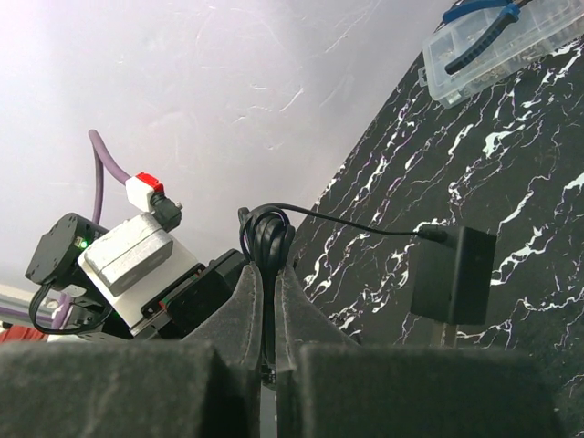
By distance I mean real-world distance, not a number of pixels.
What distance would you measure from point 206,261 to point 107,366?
2.606 feet

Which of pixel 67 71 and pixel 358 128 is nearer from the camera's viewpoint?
pixel 67 71

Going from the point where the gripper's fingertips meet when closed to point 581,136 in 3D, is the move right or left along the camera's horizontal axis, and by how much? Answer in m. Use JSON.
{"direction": "right", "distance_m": 0.341}

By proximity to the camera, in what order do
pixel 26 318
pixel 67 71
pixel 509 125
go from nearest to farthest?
pixel 509 125, pixel 67 71, pixel 26 318

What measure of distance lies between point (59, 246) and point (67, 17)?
1.444 feet

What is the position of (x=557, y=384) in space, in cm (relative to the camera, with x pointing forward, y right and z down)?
(37.8, 25.1, 15.7)

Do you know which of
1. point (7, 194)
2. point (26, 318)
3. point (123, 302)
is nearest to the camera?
point (123, 302)

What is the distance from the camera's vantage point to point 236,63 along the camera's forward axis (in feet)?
2.157

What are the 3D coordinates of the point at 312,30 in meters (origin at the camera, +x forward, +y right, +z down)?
(0.679, 0.035, -0.322)

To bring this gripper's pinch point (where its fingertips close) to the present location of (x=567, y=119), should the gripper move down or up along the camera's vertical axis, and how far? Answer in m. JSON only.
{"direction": "up", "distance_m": 0.137}

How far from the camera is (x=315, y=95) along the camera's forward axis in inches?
28.81

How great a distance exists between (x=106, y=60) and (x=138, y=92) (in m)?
0.063

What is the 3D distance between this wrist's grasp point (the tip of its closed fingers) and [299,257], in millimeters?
608

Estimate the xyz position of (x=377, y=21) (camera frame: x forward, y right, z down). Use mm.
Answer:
(711, 152, -352)

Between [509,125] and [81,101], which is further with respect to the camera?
[81,101]

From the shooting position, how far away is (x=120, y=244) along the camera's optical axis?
0.703 ft

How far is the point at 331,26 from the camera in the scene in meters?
0.687

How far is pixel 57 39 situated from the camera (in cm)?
55.1

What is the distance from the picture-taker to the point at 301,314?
0.096 m

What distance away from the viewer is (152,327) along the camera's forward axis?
23.8 centimetres

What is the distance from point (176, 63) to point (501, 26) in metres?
0.473

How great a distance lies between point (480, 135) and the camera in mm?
561

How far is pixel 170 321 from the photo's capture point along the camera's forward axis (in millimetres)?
244

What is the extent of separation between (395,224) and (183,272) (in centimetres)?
42.3

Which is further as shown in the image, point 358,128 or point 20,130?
point 358,128

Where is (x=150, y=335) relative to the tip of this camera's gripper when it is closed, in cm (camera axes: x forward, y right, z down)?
(8.7, -7.2, 5.2)
